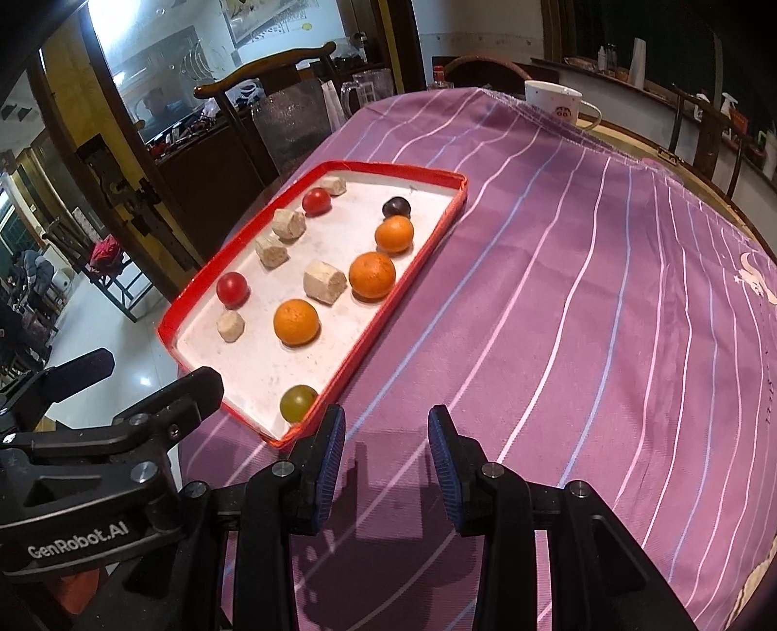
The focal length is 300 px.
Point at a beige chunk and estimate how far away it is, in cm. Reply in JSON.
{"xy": [325, 281], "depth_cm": 22.1}
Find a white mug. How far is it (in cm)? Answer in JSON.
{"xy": [565, 108], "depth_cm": 30.0}
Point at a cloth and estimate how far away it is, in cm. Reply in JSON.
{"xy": [589, 325], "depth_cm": 18.8}
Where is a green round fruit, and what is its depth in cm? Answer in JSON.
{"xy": [297, 399], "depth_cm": 17.5}
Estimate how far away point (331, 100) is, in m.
0.373
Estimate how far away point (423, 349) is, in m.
0.202
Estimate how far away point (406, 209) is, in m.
0.268
